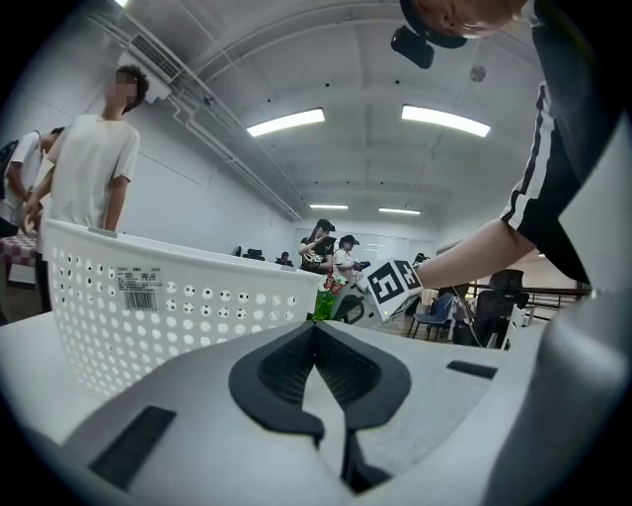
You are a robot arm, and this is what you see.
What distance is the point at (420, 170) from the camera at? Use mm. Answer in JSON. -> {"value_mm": 3123}
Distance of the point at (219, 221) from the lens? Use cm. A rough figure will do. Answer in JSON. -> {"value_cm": 294}
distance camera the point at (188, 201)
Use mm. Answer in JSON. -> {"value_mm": 2182}
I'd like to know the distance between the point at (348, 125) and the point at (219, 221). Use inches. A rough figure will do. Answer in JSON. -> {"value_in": 131}
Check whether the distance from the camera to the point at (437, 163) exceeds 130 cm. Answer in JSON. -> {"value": true}
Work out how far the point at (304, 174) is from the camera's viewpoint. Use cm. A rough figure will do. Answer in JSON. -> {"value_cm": 433}
